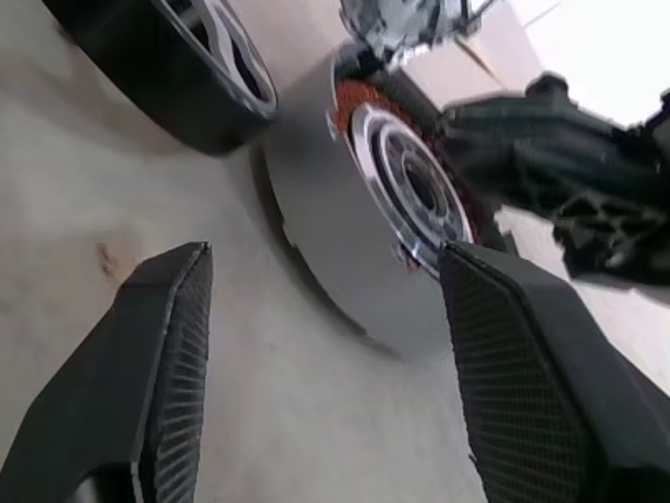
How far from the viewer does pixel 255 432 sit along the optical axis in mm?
127

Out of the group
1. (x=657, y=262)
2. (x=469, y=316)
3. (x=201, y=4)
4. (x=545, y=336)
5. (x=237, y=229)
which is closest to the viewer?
(x=545, y=336)

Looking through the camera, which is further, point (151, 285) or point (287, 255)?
point (287, 255)

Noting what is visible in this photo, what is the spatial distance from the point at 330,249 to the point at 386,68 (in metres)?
0.078

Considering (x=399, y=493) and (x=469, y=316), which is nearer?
(x=469, y=316)

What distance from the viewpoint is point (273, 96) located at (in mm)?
142

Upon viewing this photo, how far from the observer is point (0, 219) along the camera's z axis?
0.329 ft

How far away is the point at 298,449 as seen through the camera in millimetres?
135

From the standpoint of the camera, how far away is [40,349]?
96 millimetres

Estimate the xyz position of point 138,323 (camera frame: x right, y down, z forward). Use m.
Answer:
(-0.025, 0.009, 0.079)

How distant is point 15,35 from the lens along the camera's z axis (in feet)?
0.391

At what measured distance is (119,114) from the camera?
0.134 meters

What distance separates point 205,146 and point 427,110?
11.0cm

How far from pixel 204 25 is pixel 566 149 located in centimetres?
10.4

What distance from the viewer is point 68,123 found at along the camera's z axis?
121mm

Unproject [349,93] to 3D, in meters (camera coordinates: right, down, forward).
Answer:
(0.004, -0.045, 0.181)

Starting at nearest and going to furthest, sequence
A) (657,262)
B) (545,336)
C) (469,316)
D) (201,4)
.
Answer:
(545,336) → (469,316) → (201,4) → (657,262)

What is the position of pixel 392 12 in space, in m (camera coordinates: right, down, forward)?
(0.017, -0.072, 0.192)

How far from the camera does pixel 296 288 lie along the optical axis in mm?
159

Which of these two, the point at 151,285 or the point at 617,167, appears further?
the point at 617,167

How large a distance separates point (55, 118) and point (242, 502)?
80mm

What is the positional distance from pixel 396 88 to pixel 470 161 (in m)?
0.050

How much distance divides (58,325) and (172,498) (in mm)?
44
